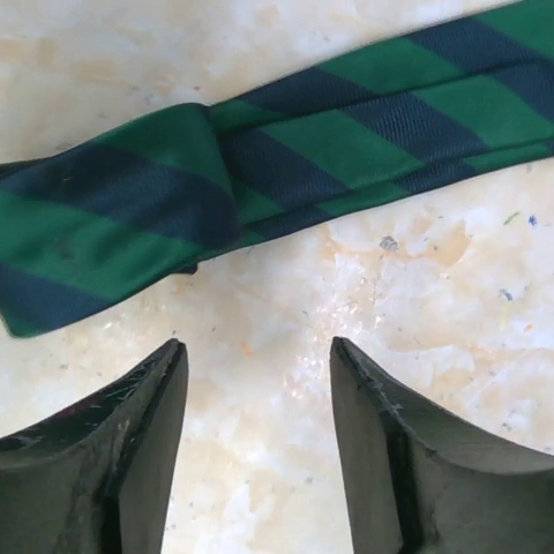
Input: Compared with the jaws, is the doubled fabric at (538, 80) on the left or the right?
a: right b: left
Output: a
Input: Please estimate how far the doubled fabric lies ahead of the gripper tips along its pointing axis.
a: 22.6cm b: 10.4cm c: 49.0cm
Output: b
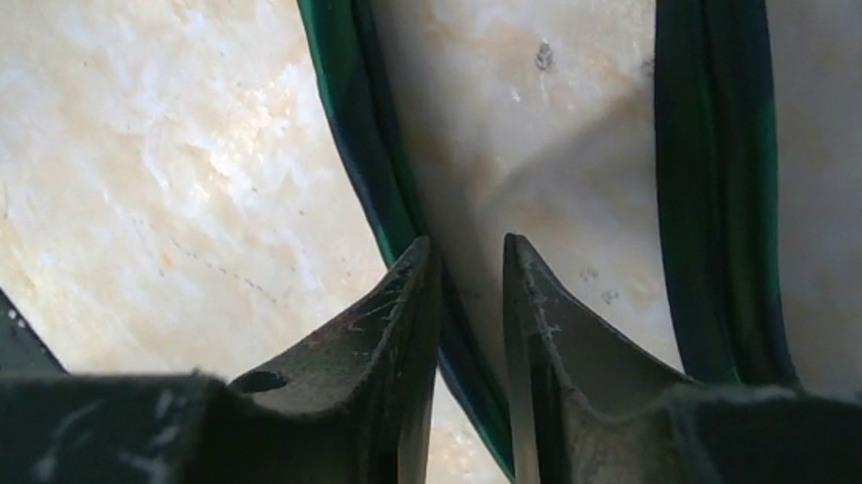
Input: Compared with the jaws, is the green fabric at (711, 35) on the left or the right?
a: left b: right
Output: b
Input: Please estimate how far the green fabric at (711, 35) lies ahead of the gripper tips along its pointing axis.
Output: 1.5cm.
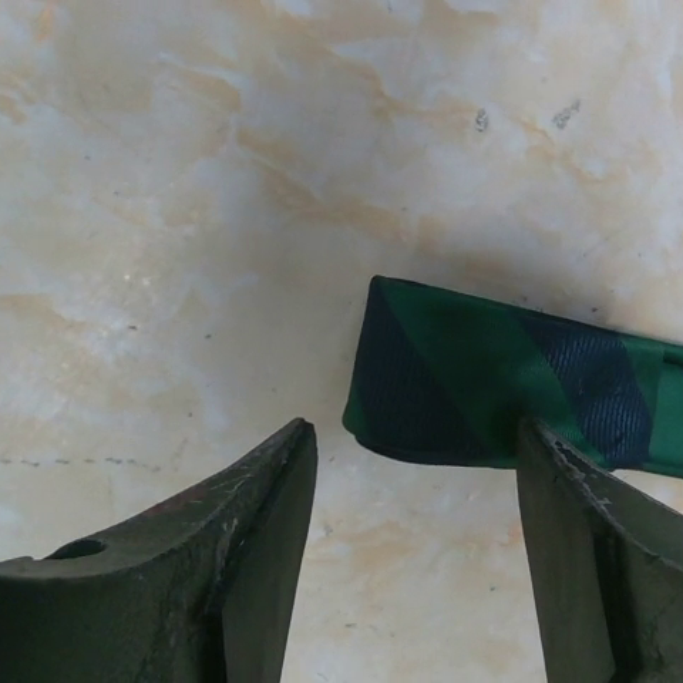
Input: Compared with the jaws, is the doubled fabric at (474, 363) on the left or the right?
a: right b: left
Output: a
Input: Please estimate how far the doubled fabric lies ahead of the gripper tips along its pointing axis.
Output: 2.0cm.
